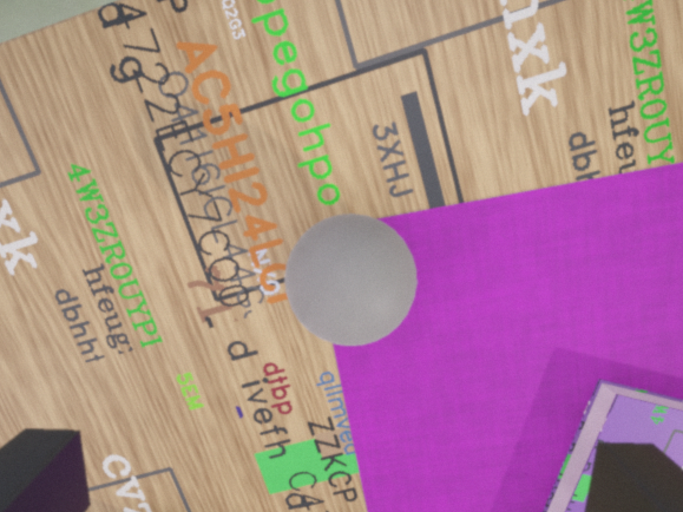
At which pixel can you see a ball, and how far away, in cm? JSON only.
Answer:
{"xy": [350, 280], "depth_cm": 16.2}

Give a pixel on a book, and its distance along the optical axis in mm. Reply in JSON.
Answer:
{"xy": [678, 432], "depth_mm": 215}

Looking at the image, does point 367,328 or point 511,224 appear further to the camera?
point 511,224

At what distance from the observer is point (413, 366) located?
0.229 meters

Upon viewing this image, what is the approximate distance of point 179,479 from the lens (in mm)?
248

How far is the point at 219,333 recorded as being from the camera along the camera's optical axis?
22.9cm

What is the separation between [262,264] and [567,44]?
0.173 meters

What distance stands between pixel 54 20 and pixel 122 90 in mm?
168

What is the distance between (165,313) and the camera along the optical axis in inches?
8.94

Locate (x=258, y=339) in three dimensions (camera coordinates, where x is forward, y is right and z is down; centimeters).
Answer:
(22.9, -4.3, 4.4)

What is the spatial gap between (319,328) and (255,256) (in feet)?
0.211

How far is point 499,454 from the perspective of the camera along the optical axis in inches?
9.41

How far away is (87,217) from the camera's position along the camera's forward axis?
217 mm

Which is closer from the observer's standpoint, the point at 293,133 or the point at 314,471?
the point at 293,133

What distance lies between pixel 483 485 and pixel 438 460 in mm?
30

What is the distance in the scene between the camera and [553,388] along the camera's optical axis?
23.0 cm

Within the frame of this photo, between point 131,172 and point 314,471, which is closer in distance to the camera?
point 131,172

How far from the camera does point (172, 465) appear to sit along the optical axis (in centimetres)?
24.6

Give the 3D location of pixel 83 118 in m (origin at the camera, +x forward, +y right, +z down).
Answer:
(0.208, -0.122, -0.065)
